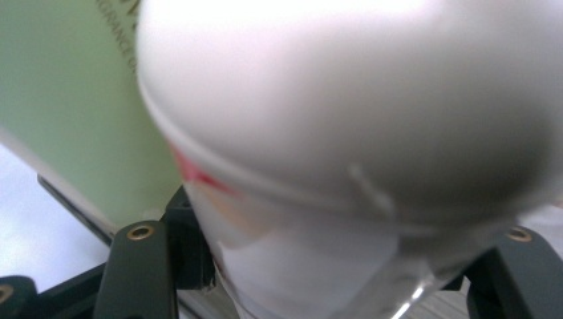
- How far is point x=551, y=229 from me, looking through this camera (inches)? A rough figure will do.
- 7 in.
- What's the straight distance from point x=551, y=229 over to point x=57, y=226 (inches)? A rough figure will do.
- 13 in.
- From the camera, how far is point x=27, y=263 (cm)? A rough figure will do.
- 20 cm.
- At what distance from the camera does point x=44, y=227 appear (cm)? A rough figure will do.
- 21 cm.
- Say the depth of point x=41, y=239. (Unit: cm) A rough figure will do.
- 21 cm.
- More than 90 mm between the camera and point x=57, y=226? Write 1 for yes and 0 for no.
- 1
